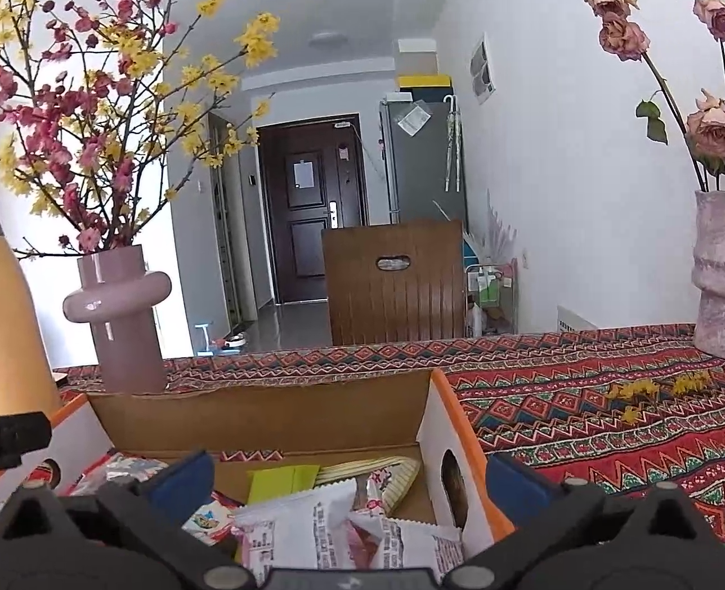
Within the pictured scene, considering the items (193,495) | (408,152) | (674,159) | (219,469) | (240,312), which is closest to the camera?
(193,495)

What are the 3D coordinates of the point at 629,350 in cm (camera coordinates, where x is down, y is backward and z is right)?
(6.5, -50.7, 38.1)

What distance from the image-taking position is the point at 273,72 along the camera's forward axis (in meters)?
4.010

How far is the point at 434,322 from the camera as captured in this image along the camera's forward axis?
114.4 centimetres

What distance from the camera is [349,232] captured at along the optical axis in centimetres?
118.5

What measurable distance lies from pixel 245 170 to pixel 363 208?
1.361 metres

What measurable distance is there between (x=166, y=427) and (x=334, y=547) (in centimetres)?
24.9

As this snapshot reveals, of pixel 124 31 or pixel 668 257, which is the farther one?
pixel 668 257

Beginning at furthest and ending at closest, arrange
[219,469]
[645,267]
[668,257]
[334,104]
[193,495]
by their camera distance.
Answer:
[334,104], [645,267], [668,257], [219,469], [193,495]

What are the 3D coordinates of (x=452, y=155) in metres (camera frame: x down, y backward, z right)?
(-1.023, -2.888, 0.651)

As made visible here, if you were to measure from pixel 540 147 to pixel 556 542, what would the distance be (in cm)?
169.7

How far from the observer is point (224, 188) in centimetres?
366.0

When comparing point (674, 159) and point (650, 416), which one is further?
point (674, 159)

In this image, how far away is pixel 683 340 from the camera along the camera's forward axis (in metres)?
0.522

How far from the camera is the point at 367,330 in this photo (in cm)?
116.9

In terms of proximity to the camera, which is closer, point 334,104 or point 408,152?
point 408,152

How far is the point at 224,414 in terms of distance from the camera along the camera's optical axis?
1.070 ft

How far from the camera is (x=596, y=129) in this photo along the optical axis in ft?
3.384

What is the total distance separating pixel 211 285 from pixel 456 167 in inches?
81.22

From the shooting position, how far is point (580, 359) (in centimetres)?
49.5

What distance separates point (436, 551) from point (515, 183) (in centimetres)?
195.1

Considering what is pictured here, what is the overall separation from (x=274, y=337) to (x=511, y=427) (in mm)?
3251

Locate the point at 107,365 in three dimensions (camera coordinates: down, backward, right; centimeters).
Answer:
(7.8, -45.0, -32.0)
